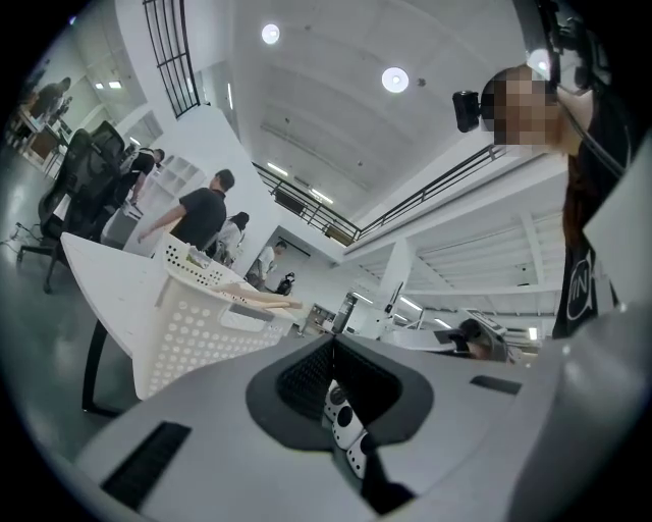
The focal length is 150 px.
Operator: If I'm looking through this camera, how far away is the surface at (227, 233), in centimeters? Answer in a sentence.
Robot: The estimated depth of the surface at (227, 233) from the camera is 154 cm.
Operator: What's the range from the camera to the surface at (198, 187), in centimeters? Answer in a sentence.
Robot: The surface at (198, 187) is at a depth of 203 cm.
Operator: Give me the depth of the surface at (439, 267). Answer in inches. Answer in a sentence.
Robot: From where the picture was taken, the surface at (439, 267) is about 104 in away.
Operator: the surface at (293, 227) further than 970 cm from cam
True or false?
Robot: False.
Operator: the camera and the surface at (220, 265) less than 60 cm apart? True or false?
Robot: True.
